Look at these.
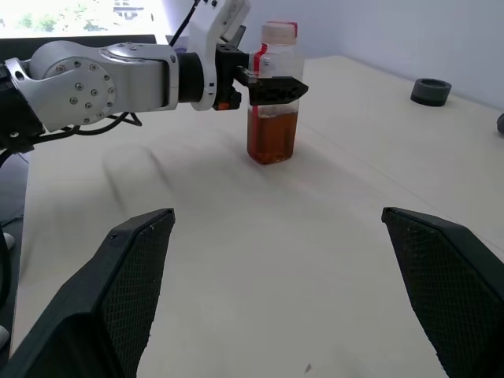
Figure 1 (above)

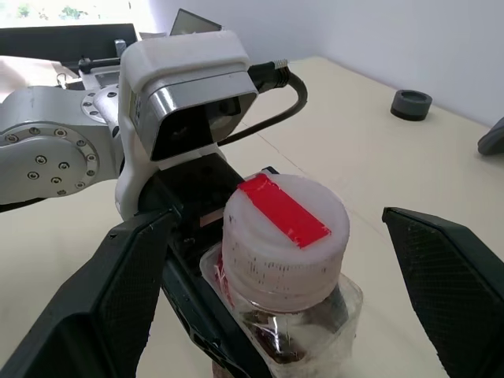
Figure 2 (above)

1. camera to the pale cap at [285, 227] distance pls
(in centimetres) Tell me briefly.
9.5cm, roughly.
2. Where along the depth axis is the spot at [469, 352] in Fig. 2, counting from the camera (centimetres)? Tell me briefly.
The depth is 6.4cm.
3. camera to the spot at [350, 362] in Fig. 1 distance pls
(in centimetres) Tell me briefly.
Roughly 20.6cm from the viewpoint.
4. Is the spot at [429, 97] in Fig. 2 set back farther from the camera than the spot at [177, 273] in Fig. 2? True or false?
True
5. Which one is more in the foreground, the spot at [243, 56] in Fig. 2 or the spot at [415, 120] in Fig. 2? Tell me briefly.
It's the spot at [243, 56] in Fig. 2.
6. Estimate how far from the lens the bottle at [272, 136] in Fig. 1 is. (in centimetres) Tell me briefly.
Depth: 37.9cm.
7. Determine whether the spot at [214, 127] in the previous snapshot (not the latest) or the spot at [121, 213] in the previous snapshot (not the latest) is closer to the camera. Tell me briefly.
The spot at [121, 213] in the previous snapshot (not the latest), I think.
